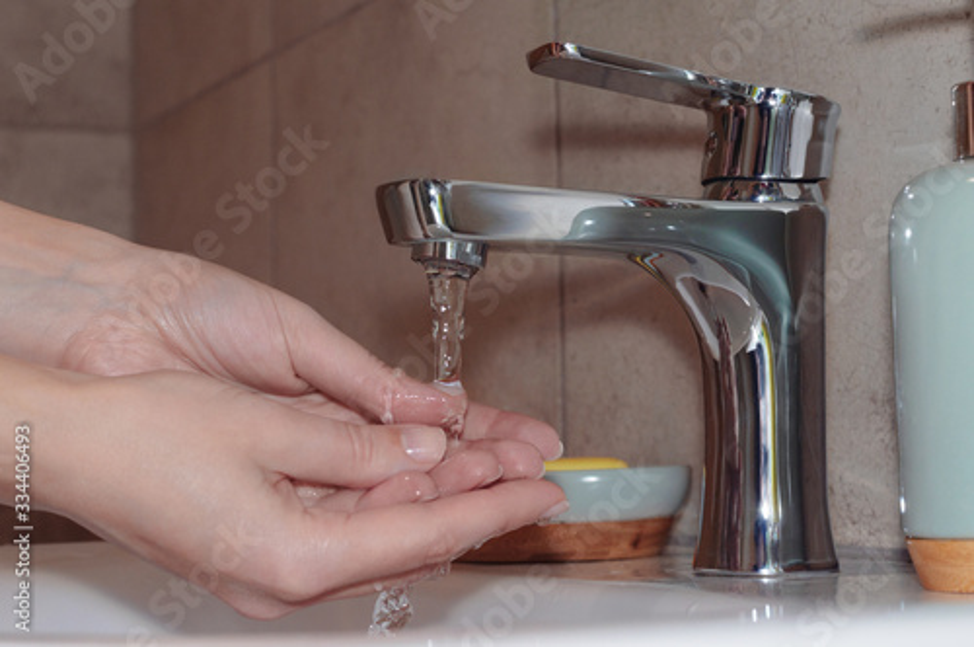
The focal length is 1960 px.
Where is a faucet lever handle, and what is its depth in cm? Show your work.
Pixel: (727, 106)
Endpoints: (532, 51), (828, 152)
Size in pixels = √((828 - 532)² + (152 - 51)²) = 313 px
Physical size ≈ 10.6 cm
Depth = focal length · physical size / size in pixels = 1960 · 10.6 / 313 = 66.4 cm
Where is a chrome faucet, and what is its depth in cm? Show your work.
Pixel: (710, 277)
Endpoints: (554, 43), (834, 570)
Size in pixels = √((834 - 554)² + (570 - 43)²) = 597 px
Physical size ≈ 20.1 cm
Depth = focal length · physical size / size in pixels = 1960 · 20.1 / 597 = 66.0 cm
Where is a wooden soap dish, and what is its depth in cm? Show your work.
Pixel: (577, 542)
Endpoints: (460, 558), (669, 534)
Size in pixels = √((669 - 460)² + (558 - 534)²) = 210 px
Physical size ≈ 7.8 cm
Depth = focal length · physical size / size in pixels = 1960 · 7.8 / 210 = 72.8 cm
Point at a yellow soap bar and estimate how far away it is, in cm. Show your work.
Pixel: (585, 464)
Endpoints: (546, 464), (626, 464)
Size in pixels = 626 - 546 = 80 px
Physical size ≈ 3.0 cm
Depth = focal length · physical size / size in pixels = 1960 · 3.0 / 80 = 73.5 cm
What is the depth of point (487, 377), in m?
0.885
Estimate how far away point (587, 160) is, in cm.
82.6
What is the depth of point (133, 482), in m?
0.542
